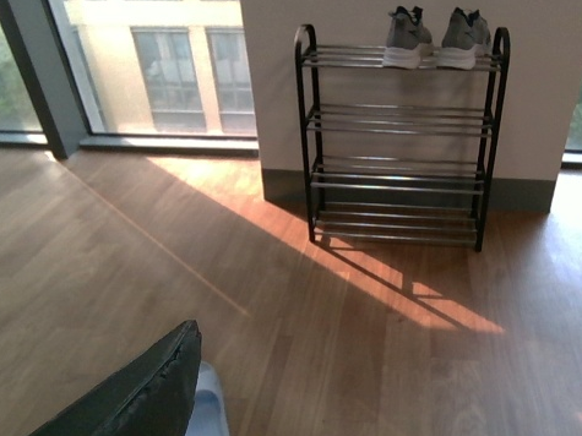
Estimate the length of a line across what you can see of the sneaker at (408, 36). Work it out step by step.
Physical span ≈ 10.9 cm
Endpoints: (388, 34), (432, 40)
Span in the image = √((432 - 388)² + (40 - 34)²) = 44 px
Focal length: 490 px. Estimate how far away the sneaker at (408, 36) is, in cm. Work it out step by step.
Depth = focal length × physical span / span in the image = 490 × 10.9 / 44 = 121.4 cm
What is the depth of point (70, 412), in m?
0.07
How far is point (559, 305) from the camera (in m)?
1.14
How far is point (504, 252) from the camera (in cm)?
131.5
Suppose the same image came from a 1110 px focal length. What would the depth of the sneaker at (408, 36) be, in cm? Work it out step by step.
Depth = focal length × physical span / span in the image = 1110 × 10.9 / 44 = 275.0 cm
